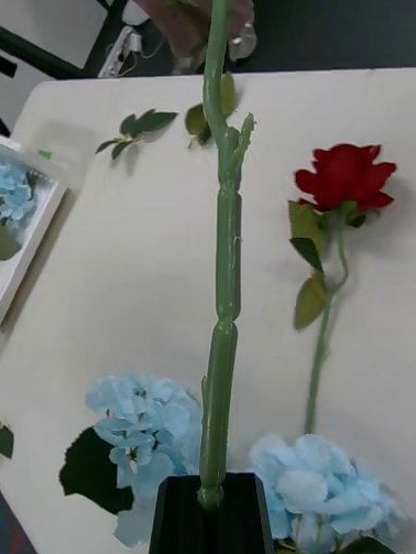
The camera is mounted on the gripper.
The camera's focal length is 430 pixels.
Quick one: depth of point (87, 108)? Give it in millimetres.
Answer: Approx. 865mm.
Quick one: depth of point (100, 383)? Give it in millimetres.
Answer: Approx. 448mm.
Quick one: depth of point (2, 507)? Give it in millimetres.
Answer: Approx. 1951mm.
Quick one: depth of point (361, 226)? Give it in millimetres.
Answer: Approx. 438mm.
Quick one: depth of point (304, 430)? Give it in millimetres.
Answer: Approx. 416mm.
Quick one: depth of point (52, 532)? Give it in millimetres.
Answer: Approx. 584mm.
